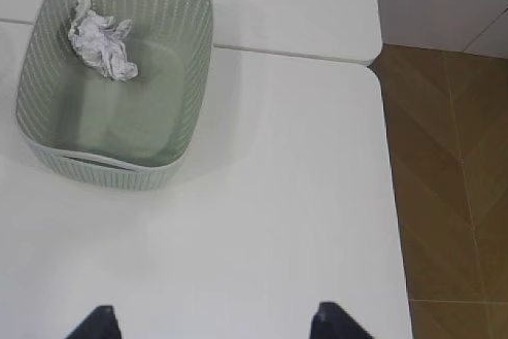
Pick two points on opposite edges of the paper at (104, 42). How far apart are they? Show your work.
Physical size ≈ 5.4 cm
Edges: (91, 67), (116, 22)
Size in pixels = √((116 - 91)² + (67 - 22)²) = 51 px
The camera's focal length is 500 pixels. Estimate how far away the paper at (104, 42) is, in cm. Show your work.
Depth = focal length × physical size / size in pixels = 500 × 5.4 / 51 = 52.9 cm
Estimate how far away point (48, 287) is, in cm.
46.0
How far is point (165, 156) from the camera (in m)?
0.52
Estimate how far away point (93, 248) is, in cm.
47.8
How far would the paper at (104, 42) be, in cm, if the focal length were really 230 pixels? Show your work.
Depth = focal length × physical size / size in pixels = 230 × 5.4 / 51 = 24.4 cm
